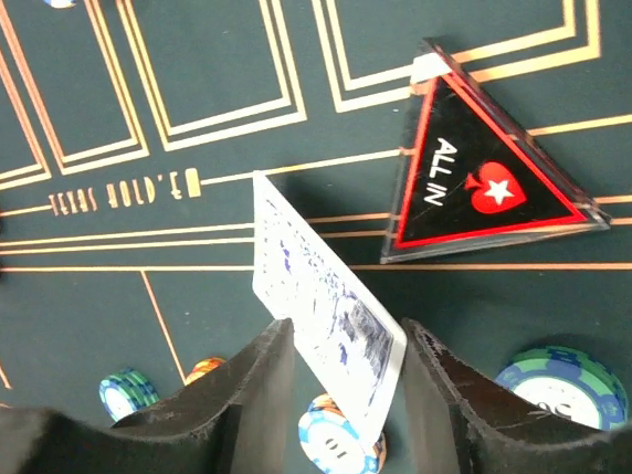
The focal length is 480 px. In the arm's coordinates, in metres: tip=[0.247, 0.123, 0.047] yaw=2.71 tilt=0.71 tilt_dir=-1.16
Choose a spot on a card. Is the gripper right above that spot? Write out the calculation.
Card: at (349, 337)
Spot straight below the gripper: (347, 353)
Gap right in the picture: about 0.001 m
Gap up in the picture: about 0.005 m
Picture right, in the arm's axes = (cos(yaw), sin(yaw)) = (cos(2.71), sin(2.71)) = (-0.908, 0.418)
Picture up, in the arm's axes = (-sin(yaw), cos(yaw)) = (-0.418, -0.908)
Move = gap right * picture right + gap up * picture up = 0.001 * (-0.908, 0.418) + 0.005 * (-0.418, -0.908) = (-0.003, -0.004) m
New position = tip + move = (0.247, 0.123) + (-0.003, -0.004) = (0.244, 0.119) m
Distance to move = sqrt((-0.003)^2 + (-0.004)^2) = 0.005 m
Lined up (within 0.02 m)? 0.005 < 0.02, so yes
